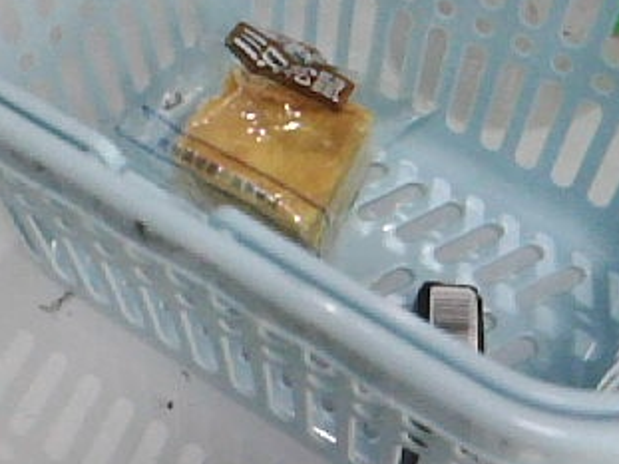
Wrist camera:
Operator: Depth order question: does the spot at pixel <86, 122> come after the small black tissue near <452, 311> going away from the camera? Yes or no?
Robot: Yes.
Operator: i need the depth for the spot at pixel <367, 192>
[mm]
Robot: 484mm or so.
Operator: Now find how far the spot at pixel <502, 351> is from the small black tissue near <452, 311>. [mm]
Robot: Just about 65mm.
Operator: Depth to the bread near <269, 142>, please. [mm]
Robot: About 439mm from the camera.
